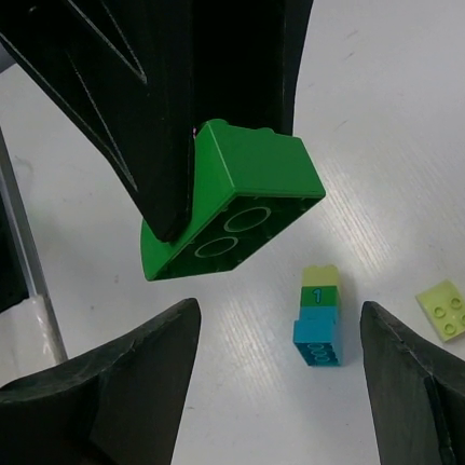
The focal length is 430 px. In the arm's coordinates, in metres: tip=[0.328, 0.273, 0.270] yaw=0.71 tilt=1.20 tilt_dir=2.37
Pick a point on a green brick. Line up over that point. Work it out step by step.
Green brick: pixel (314, 296)
Spot straight below the gripper: (350, 362)
Error right in the image ≈ -0.025 m
Error up in the image ≈ 0.052 m
Image right, in the arm's axes = (cos(yaw), sin(yaw)) = (cos(0.71), sin(0.71)) = (0.758, 0.652)
Image up, in the arm's axes = (-sin(yaw), cos(yaw)) = (-0.652, 0.758)
Move = error right * image right + error up * image up = -0.025 * (0.758, 0.652) + 0.052 * (-0.652, 0.758) = (-0.053, 0.023) m
Target = tip + move = (0.328, 0.273) + (-0.053, 0.023) = (0.275, 0.296) m
Distance to move = sqrt((-0.053)^2 + 0.023^2) = 0.058 m
Already lined up (within 0.02 m)? 0.058 >= 0.02, so no
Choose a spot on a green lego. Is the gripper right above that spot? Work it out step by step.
Green lego: pixel (447, 308)
Spot straight below the gripper: (350, 362)
Error right in the image ≈ 0.083 m
Error up in the image ≈ 0.042 m
Image right, in the arm's axes = (cos(yaw), sin(yaw)) = (cos(0.71), sin(0.71)) = (0.758, 0.652)
Image up, in the arm's axes = (-sin(yaw), cos(yaw)) = (-0.652, 0.758)
Move = error right * image right + error up * image up = 0.083 * (0.758, 0.652) + 0.042 * (-0.652, 0.758) = (0.036, 0.086) m
Target = tip + move = (0.328, 0.273) + (0.036, 0.086) = (0.364, 0.359) m
Distance to move = sqrt(0.036^2 + 0.086^2) = 0.093 m
Lined up (within 0.02 m)? 0.093 >= 0.02, so no
